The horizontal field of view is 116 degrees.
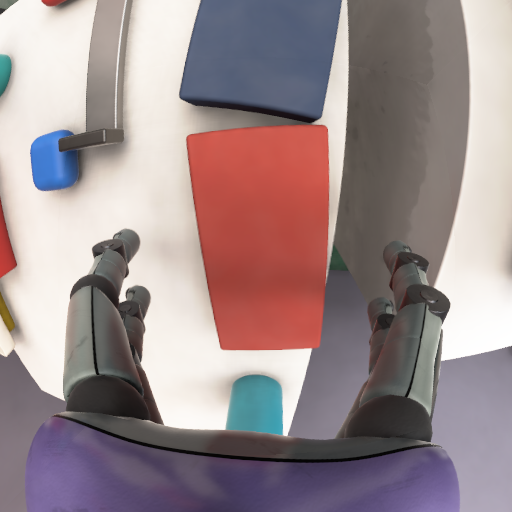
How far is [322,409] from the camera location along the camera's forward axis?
0.462 meters

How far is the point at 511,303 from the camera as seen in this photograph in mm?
149

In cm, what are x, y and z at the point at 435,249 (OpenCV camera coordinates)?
(12.6, -0.5, 14.6)

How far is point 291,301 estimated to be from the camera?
16.9 centimetres

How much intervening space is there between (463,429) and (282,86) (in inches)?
27.94

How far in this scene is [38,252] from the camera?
0.198 m

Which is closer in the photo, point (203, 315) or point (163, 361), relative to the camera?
point (203, 315)

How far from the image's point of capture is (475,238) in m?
0.128

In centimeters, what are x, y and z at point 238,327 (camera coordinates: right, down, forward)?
(-1.3, 5.3, 18.1)

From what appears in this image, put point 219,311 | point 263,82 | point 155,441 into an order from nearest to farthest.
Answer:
point 155,441 → point 263,82 → point 219,311

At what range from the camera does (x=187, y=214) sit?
6.91 inches

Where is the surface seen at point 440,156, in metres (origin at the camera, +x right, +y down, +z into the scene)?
(0.129, -0.069, 0.134)

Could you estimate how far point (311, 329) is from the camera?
178mm

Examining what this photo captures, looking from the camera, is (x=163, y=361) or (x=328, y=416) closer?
(x=163, y=361)

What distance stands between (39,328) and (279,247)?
347 millimetres

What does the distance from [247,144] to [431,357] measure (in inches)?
4.97

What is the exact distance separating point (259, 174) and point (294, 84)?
54 mm

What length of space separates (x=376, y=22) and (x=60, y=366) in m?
0.637

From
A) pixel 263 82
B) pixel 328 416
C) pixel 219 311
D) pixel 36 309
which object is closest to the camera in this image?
pixel 263 82

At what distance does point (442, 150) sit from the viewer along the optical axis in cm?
13.1

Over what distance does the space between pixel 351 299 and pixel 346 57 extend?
2.729ft

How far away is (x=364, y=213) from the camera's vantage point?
0.945ft

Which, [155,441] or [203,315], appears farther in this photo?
[203,315]
